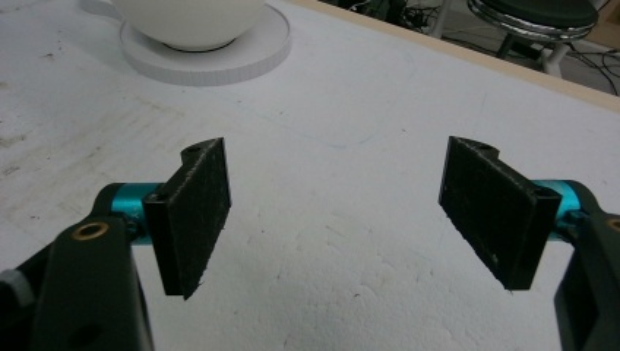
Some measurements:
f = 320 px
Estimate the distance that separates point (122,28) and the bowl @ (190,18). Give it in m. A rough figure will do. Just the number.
0.11

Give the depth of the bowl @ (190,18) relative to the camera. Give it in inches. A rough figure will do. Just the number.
10

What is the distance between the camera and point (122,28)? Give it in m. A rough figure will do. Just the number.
0.31

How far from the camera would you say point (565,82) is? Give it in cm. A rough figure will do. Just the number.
33

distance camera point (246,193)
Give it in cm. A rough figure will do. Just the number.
21

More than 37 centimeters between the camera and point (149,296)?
no

